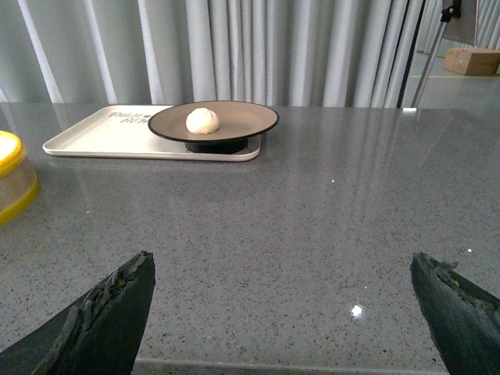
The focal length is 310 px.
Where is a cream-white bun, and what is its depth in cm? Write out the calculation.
Location: (203, 120)
Opposite edges: (186, 121), (219, 121)
Size in pixels = 219 - 186 = 33 px
True size ≈ 5.7 cm
Distance = focal length · true size / size in pixels = 310 · 5.7 / 33 = 53.5 cm
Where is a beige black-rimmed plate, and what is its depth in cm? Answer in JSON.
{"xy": [246, 119], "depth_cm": 59.8}
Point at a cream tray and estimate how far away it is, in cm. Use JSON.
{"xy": [101, 137], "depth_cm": 60.1}
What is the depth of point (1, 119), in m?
0.725
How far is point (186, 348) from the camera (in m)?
0.232
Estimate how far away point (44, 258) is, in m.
0.318
